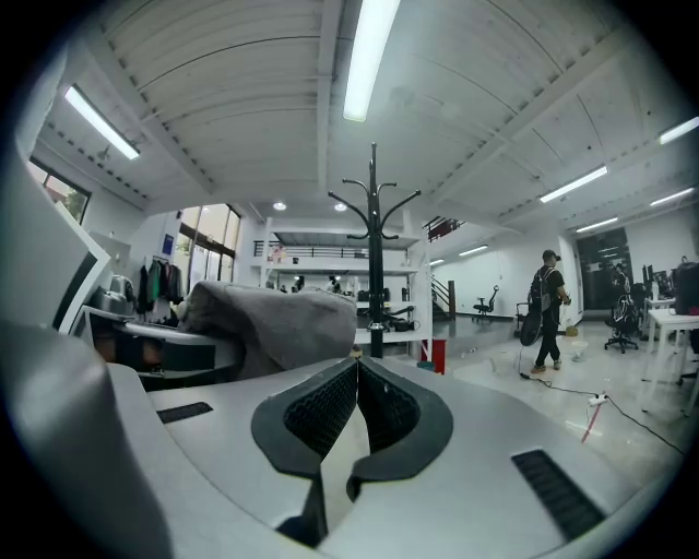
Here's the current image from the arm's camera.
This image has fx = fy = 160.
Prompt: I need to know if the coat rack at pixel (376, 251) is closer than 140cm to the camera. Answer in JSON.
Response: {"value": true}

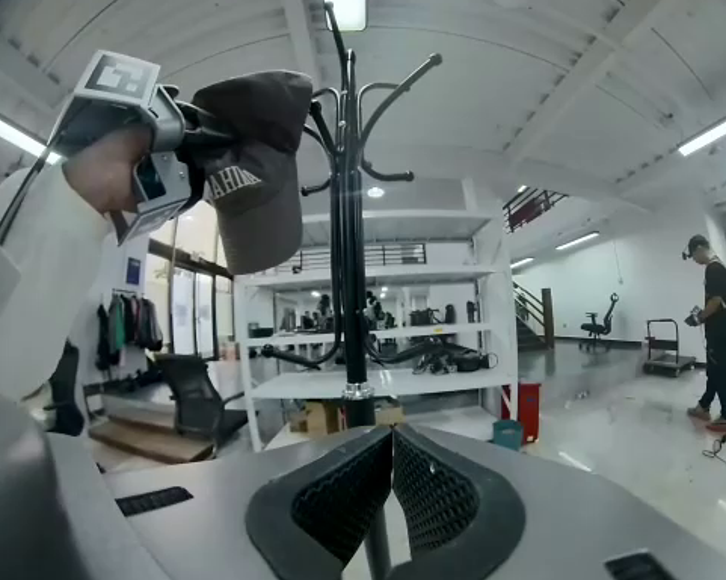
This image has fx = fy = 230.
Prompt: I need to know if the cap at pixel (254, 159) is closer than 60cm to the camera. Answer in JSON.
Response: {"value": true}

